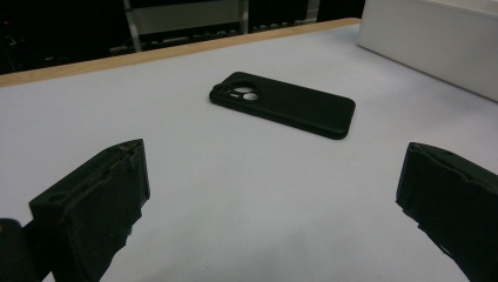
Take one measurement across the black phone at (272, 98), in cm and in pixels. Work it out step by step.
Physical size ≈ 16.3 cm
Opposite edges: (217, 83), (350, 121)
Size in pixels = √((350 - 217)² + (121 - 83)²) = 138 px
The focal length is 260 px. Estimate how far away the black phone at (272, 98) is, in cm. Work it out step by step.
Distance from the camera = focal length · physical size / size in pixels = 260 · 16.3 / 138 = 30.7 cm
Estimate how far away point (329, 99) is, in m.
0.306
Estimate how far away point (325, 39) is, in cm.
49.3
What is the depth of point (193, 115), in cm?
28.6
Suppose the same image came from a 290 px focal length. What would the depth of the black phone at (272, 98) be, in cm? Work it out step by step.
Distance from the camera = focal length · physical size / size in pixels = 290 · 16.3 / 138 = 34.3 cm
